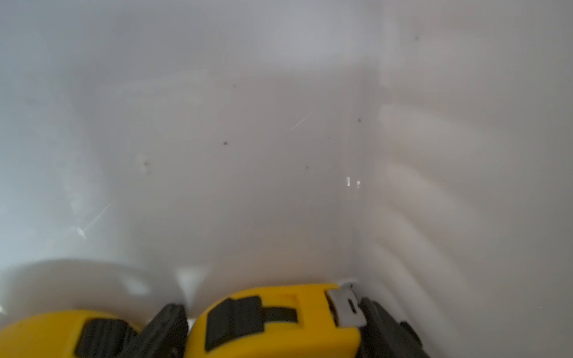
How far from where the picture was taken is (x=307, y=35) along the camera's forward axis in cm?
6.0

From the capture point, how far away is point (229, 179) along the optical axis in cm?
7.6

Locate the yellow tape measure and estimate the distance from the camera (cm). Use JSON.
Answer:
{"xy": [276, 336], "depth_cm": 7.4}

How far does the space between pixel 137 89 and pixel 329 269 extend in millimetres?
82

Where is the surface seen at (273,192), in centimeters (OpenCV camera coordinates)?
(-0.4, 0.4, 8.0)

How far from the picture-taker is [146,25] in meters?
0.05

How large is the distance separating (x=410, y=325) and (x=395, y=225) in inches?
2.08

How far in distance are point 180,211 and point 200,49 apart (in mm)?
45

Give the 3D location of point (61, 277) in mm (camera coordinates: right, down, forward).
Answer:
(-75, 31, 83)

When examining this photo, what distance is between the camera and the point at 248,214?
0.08 meters

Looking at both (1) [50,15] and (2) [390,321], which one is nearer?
(1) [50,15]

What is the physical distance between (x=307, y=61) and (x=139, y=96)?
4.2 centimetres

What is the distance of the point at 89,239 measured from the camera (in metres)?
0.08

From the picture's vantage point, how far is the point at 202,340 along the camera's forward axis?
7.8cm

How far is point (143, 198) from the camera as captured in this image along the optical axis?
2.94 inches

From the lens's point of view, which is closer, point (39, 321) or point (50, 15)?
point (50, 15)

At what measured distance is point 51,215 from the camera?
0.240 feet

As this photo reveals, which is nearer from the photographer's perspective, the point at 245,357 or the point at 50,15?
the point at 50,15
